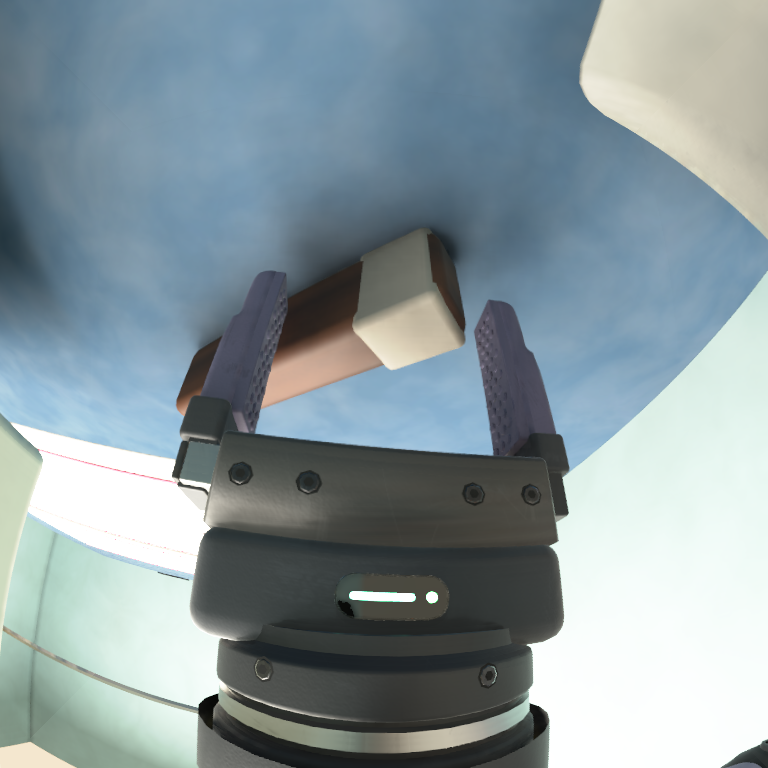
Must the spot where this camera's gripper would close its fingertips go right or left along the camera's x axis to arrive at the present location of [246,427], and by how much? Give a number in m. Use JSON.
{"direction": "left", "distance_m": 0.036}

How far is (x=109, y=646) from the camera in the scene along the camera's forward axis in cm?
188.0

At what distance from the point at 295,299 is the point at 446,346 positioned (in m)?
0.066

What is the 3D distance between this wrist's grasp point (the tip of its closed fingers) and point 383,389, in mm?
89

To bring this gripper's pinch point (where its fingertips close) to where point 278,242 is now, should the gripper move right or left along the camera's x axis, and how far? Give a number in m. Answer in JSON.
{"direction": "left", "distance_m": 0.042}

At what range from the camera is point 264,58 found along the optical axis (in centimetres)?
7.7

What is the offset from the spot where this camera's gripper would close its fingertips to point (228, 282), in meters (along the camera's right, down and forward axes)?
(-0.069, -0.016, 0.022)

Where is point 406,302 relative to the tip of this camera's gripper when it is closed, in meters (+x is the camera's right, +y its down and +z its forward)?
(0.006, 0.005, -0.020)

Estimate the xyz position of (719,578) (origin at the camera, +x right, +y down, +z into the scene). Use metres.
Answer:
(0.815, 0.473, 0.555)

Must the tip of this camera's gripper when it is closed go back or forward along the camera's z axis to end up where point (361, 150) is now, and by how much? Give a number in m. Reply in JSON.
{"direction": "back", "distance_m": 0.022}

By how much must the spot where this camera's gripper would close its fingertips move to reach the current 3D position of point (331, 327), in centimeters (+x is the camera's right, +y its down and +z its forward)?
(-1.8, 1.0, -0.7)

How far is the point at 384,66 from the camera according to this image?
8.2cm

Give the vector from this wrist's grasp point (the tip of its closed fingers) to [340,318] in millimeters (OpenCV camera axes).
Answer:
(-15, 7, -8)

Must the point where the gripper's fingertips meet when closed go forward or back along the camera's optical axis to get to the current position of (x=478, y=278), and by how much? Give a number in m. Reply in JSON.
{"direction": "forward", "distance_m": 0.020}

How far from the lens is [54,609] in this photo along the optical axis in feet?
6.175

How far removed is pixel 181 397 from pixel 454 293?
0.430 feet

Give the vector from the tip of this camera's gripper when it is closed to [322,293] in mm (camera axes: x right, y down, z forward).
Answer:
(-24, -5, 9)

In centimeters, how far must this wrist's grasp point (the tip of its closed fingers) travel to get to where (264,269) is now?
5.6

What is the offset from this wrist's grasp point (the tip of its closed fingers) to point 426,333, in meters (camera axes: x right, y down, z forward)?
(0.012, 0.013, -0.013)

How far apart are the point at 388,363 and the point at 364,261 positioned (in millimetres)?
40
